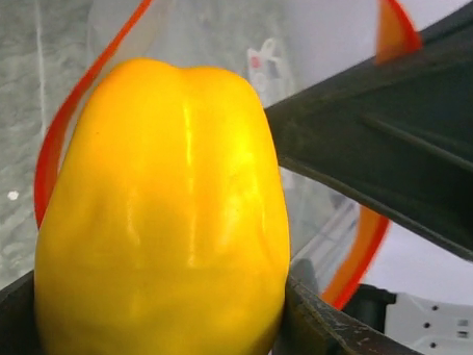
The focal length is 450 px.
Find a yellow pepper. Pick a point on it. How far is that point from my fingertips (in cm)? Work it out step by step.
Where the fingertips would meet: at (165, 275), depth ≈ 14.9 cm
Yellow pepper: at (161, 253), depth ≈ 10.4 cm
Ahead = object depth - fingertip depth = 10.4 - 14.9 = -4.5 cm
Right of the fingertips ≈ 0.1 cm
Down from the fingertips ≈ -1.0 cm
Straight-line distance = √(ahead² + right² + down²) = √((-4.5)² + 0.1² + (-1.0)²) = 4.6 cm
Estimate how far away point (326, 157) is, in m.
0.14
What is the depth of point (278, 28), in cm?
60.9
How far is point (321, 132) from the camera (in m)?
0.13
